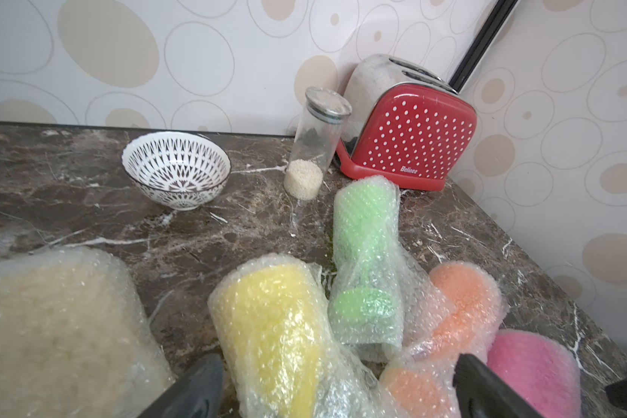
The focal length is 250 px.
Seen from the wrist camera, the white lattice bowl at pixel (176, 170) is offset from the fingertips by 0.220m to the left.
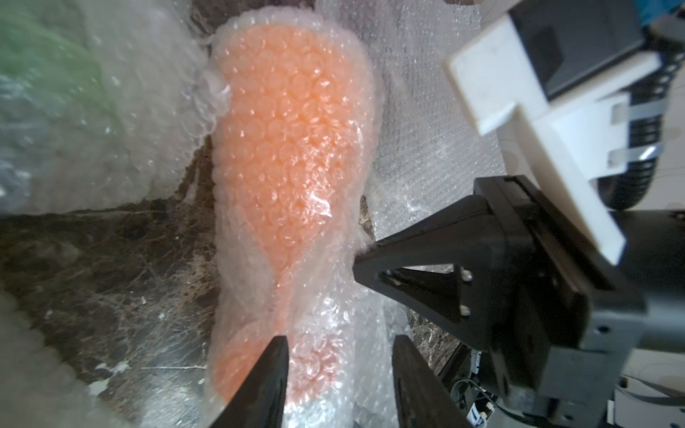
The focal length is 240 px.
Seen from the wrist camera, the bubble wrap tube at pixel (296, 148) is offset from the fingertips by 0.020m to the left.
